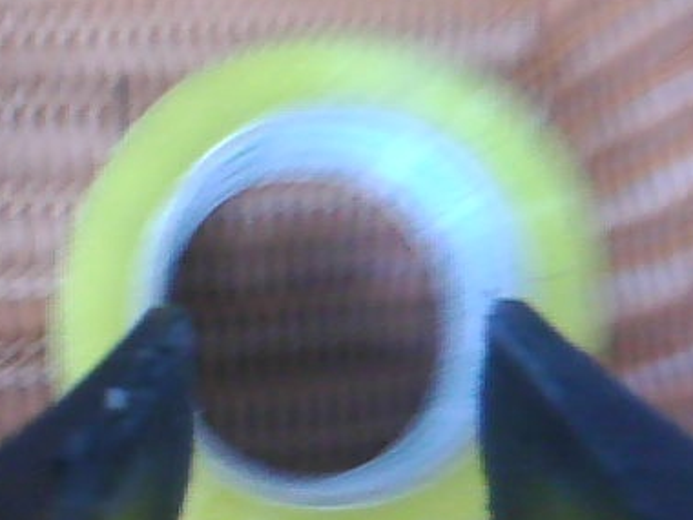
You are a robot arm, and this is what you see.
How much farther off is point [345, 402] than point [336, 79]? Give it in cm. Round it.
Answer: around 4 centimeters
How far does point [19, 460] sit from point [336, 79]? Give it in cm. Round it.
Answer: around 13 centimeters
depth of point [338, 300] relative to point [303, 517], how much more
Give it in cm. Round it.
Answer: around 6 centimeters
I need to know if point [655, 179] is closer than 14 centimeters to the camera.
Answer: no
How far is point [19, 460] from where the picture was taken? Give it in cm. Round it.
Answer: around 8 centimeters
